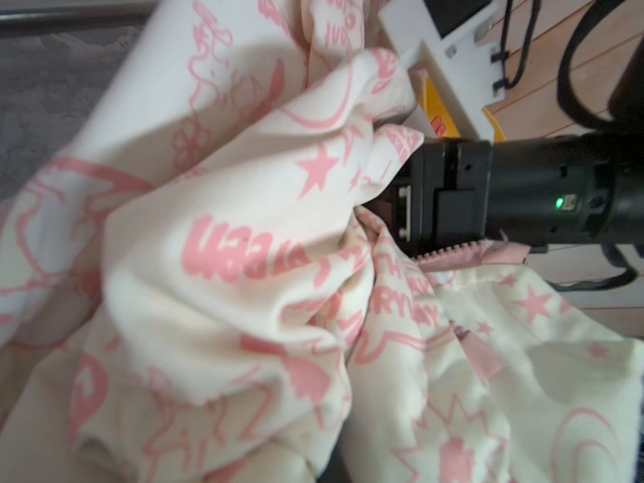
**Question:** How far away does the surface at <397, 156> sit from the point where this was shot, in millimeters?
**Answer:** 111mm

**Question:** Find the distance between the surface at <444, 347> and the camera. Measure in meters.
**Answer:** 0.093m

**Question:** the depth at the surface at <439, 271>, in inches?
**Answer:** 5.1in

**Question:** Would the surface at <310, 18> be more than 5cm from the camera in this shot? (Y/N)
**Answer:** Y

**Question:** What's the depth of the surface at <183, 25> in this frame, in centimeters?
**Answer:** 6.9cm

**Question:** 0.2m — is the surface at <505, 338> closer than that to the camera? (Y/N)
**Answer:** Y

